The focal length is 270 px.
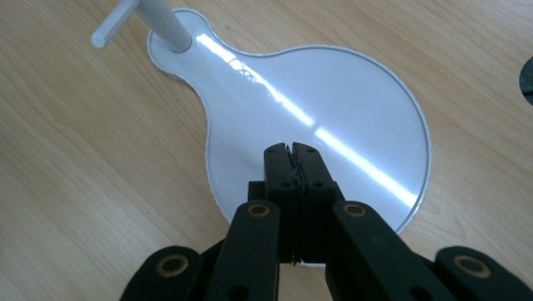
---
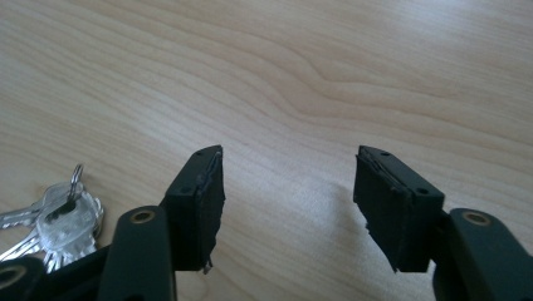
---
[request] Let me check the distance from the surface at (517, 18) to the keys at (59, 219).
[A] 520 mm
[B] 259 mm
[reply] [B] 259 mm
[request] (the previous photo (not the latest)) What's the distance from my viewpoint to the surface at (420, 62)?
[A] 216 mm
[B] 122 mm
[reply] [A] 216 mm
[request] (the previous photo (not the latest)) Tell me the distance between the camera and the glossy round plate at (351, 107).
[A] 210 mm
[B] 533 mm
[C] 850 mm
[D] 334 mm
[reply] [A] 210 mm
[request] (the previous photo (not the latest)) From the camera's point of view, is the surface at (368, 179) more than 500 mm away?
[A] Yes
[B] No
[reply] [B] No
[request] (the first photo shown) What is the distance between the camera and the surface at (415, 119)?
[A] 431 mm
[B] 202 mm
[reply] [B] 202 mm
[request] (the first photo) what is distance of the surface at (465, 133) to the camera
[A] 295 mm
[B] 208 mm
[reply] [B] 208 mm
